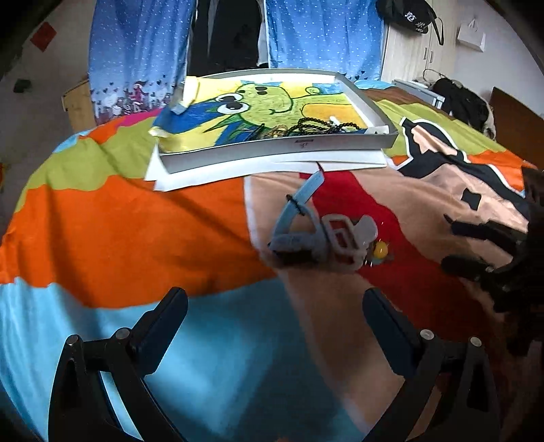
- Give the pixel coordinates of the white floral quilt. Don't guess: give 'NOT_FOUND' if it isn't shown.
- NOT_FOUND
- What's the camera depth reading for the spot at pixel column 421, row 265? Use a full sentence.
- As far as I can tell, the spot at pixel column 421, row 265 is 0.197 m from the camera.
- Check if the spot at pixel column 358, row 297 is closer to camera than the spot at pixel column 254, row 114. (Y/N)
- Y.
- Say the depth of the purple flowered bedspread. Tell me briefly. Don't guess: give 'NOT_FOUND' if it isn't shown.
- NOT_FOUND
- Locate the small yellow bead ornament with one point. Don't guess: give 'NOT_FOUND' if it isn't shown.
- column 380, row 250
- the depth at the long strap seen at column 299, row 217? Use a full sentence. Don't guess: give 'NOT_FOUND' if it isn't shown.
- From the viewpoint of this photo, the long strap seen at column 299, row 217 is 0.232 m away.
